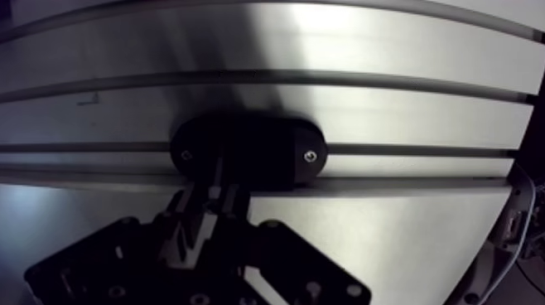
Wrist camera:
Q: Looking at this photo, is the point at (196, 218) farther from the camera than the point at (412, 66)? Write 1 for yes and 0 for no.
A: 0
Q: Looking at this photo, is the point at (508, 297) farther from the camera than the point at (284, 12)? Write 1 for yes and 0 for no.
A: 1
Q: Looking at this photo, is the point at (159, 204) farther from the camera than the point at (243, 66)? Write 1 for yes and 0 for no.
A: 1
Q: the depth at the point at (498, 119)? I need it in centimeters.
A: 19 centimeters from the camera.
